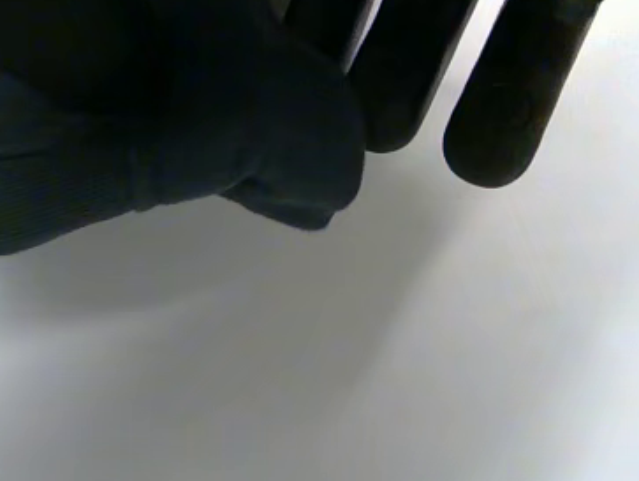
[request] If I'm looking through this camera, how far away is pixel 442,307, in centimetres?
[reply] 19.7
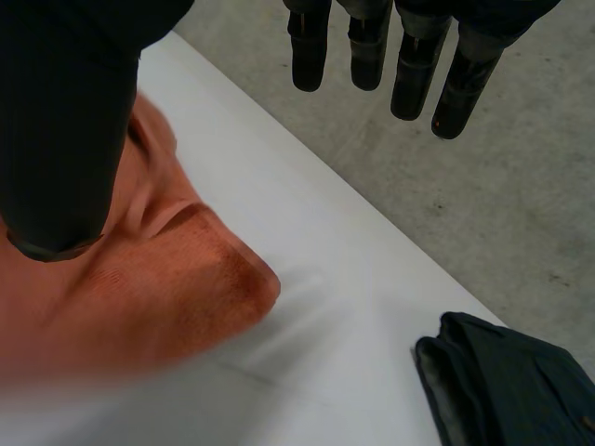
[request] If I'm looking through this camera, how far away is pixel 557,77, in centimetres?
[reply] 53.5
